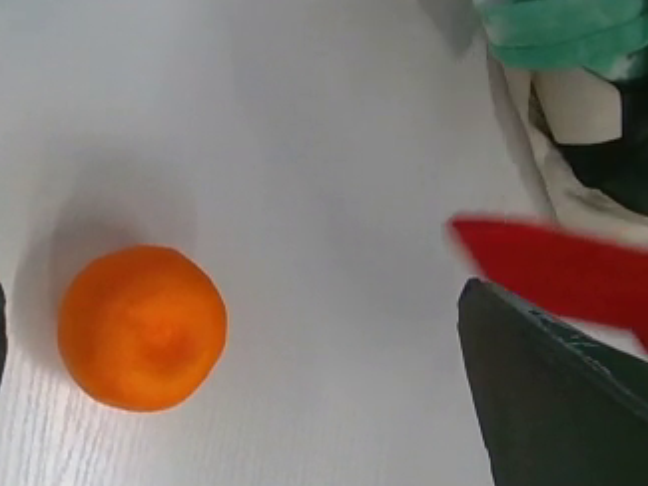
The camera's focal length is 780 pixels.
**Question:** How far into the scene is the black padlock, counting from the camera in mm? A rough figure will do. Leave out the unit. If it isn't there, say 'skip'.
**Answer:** skip

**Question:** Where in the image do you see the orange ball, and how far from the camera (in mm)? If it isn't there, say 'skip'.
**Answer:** (140, 329), 325 mm

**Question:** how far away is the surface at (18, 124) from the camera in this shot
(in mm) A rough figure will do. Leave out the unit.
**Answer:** 339

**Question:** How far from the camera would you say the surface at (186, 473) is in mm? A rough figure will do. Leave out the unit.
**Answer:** 405

